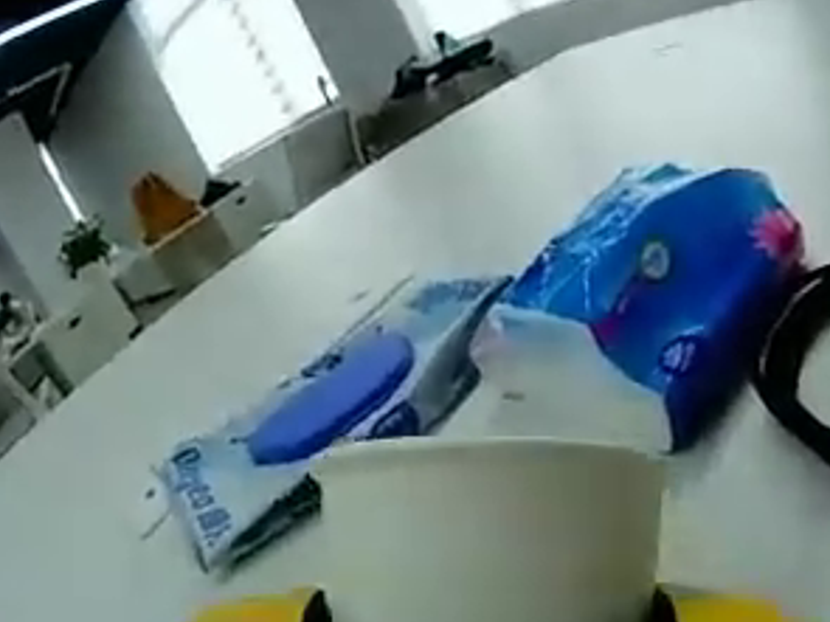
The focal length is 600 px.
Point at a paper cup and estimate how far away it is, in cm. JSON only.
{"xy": [490, 586], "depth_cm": 8.5}
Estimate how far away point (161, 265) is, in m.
2.681
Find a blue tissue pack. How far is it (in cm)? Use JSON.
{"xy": [671, 271], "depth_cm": 22.4}
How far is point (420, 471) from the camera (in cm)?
9.0
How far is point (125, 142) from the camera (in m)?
4.106
